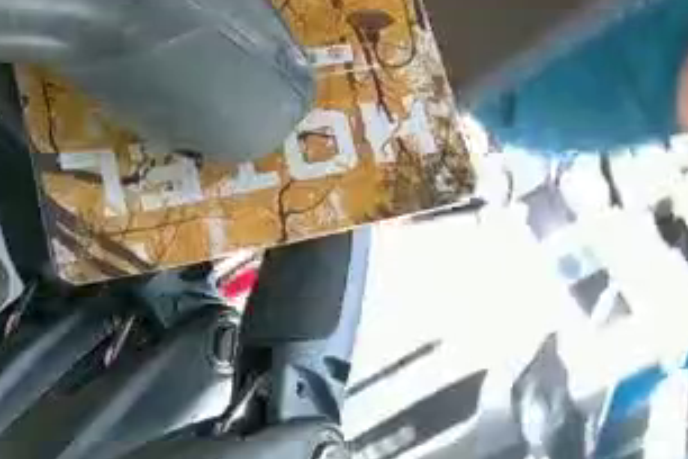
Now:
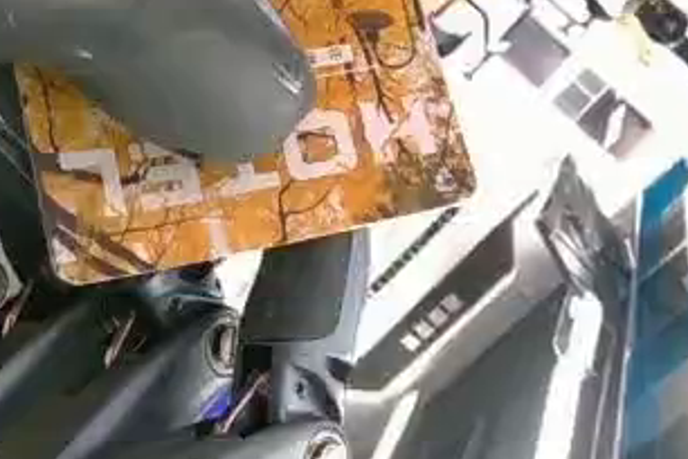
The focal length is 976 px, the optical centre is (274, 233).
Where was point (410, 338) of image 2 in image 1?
[358, 458]
